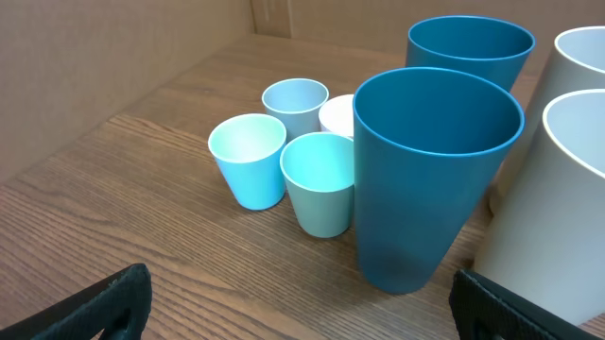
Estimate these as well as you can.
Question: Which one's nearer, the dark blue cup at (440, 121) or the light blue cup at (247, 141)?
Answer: Going with the dark blue cup.

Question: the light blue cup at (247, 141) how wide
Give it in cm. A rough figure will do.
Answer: Close to 7cm.

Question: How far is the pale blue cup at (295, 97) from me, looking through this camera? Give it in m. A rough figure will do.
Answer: 0.39m.

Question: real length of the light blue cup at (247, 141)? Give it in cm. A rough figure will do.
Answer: I make the light blue cup at (247, 141) about 10cm.

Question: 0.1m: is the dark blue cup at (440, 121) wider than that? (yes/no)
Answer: No

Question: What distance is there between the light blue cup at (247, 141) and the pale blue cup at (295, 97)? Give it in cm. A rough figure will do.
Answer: I get 9cm.

